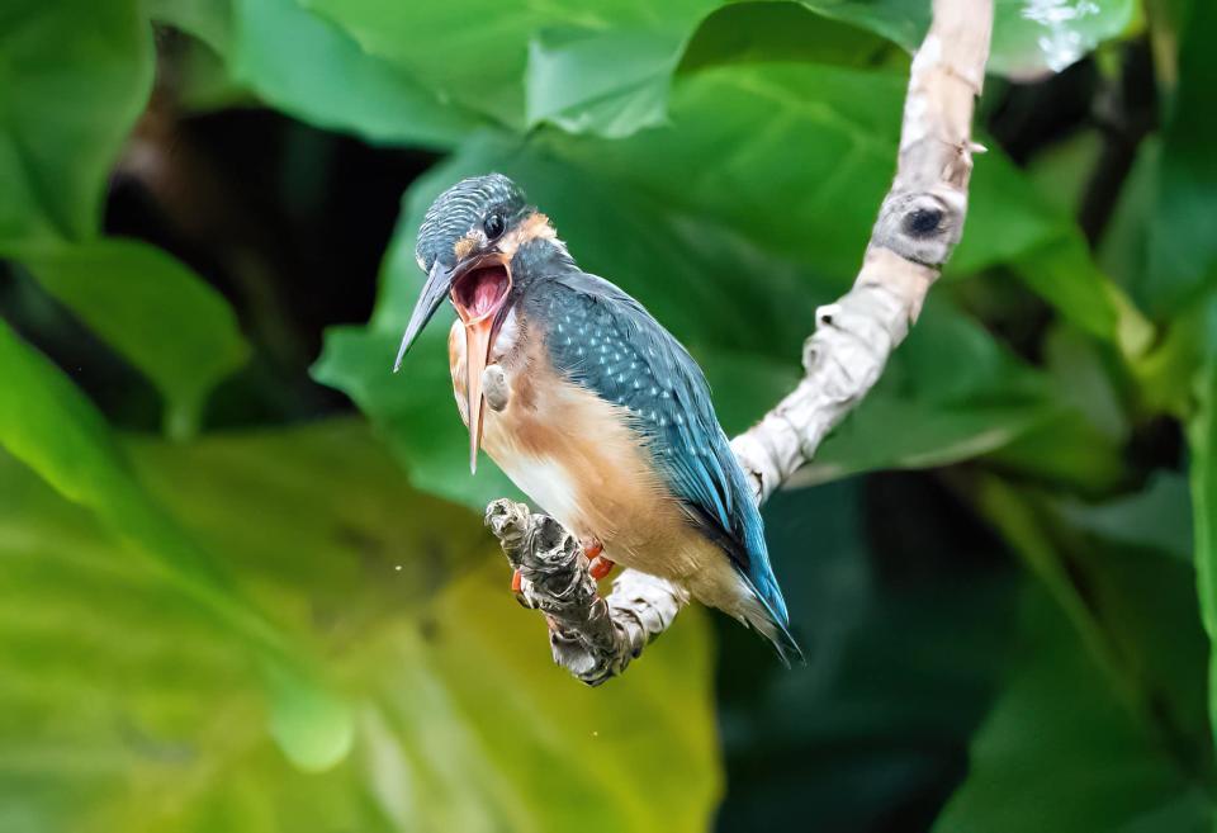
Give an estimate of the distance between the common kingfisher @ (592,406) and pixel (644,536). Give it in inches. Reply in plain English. Straight-line distance, the common kingfisher @ (592,406) to pixel (644,536): 1.2 inches.
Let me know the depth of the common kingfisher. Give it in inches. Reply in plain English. Looking through the camera, the common kingfisher is about 16.6 inches away.
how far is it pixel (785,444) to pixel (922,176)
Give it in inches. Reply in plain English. Measured point to point, pixel (785,444) and pixel (922,176) are 3.1 inches apart.
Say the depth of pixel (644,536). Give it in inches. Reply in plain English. The distance between the lens and pixel (644,536) is 16.8 inches.
